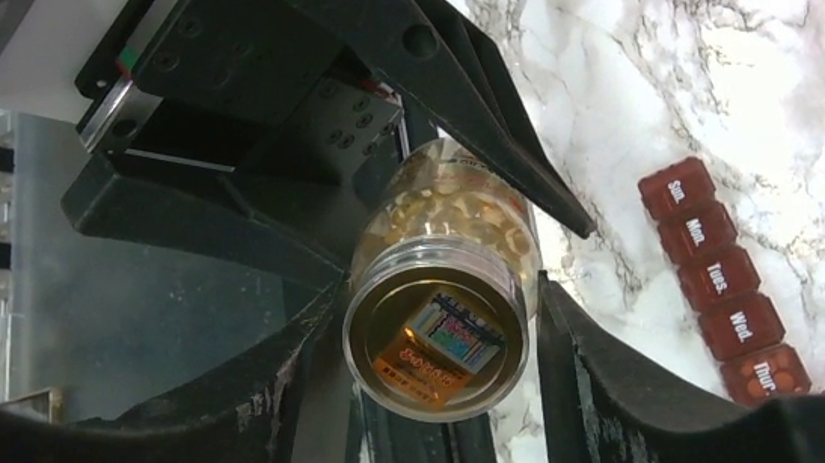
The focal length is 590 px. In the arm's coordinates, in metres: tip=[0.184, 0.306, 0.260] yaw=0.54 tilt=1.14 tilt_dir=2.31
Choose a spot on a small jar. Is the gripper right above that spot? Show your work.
Small jar: at (447, 254)
Going straight down, the gripper lands at: (626, 326)
Error right in the picture ~ 0.013 m (measured parallel to the ground, though from here the point appears left of the landing spot)
Error up in the picture ~ 0.005 m
Picture right, in the arm's axes = (cos(yaw), sin(yaw)) = (cos(0.54), sin(0.54)) = (0.858, 0.514)
Picture up, in the arm's axes = (-sin(yaw), cos(yaw)) = (-0.514, 0.858)
Move = error right * picture right + error up * picture up = 0.013 * (0.858, 0.514) + 0.005 * (-0.514, 0.858) = (0.009, 0.011) m
Goal = tip + move = (0.184, 0.306) + (0.009, 0.011) = (0.193, 0.317) m
Distance to move = sqrt(0.009**2 + 0.011**2) = 0.014 m
Lined up (within 0.02 m)? 0.014 < 0.02, so yes
